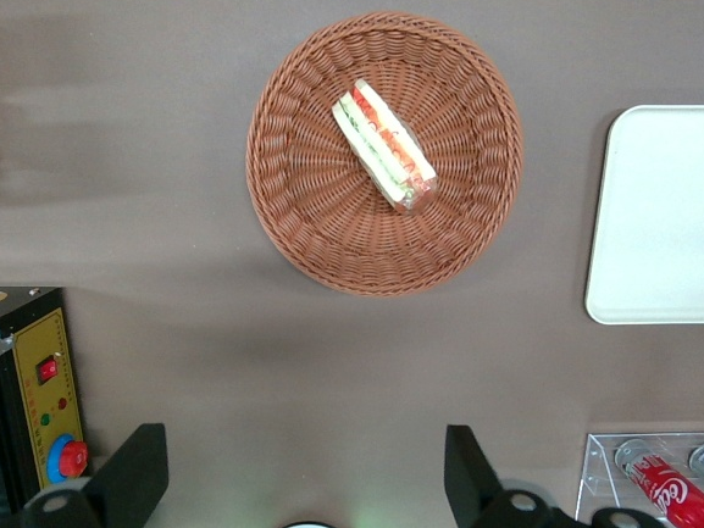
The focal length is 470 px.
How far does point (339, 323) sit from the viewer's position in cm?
60.3

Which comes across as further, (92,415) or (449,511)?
(449,511)

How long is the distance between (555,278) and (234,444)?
0.479 metres

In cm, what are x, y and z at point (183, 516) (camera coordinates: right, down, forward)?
(-24.5, 36.7, 66.8)

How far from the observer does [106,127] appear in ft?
1.767

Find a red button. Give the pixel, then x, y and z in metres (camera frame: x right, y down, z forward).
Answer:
(49, 367), at (-0.355, 0.122, 0.543)

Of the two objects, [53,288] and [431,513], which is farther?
[431,513]

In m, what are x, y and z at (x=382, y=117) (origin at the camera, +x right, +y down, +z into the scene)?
(0.030, -0.143, 0.470)

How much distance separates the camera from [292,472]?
2.147 ft

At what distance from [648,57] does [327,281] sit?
1.430 feet

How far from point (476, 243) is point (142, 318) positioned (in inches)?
16.55

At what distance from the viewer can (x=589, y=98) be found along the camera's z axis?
546 mm

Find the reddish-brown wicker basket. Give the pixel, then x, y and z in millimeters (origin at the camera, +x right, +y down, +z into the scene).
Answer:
(306, 201), at (-53, -72, 555)

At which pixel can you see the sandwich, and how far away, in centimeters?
[384,146], 45.7 centimeters

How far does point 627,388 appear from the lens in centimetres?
63.7

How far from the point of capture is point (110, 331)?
23.49 inches

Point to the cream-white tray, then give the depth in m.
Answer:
(670,214), 0.578 m

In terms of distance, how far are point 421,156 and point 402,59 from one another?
5.52 inches

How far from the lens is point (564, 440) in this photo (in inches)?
25.78

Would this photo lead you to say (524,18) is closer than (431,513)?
Yes

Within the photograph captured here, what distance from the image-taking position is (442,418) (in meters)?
0.641
